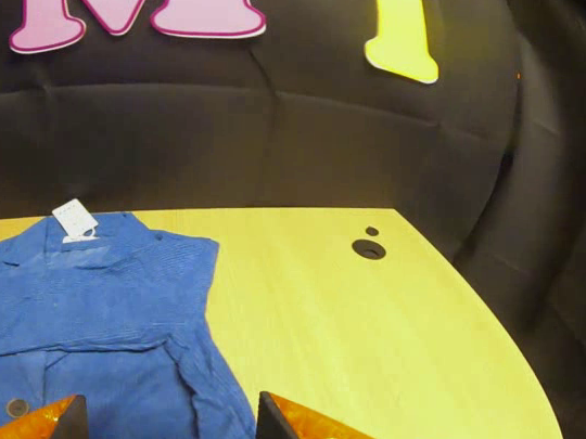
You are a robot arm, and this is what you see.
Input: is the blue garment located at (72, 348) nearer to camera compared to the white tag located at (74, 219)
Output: Yes
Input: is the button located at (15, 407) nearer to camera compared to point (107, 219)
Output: Yes
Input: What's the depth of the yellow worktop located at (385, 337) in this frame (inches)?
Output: Roughly 14.0 in.
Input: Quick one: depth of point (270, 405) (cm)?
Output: 12.3 cm, roughly.
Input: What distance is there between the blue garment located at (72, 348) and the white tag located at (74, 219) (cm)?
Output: My estimate is 29.3 cm.
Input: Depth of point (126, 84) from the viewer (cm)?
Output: 41.6 cm or so.
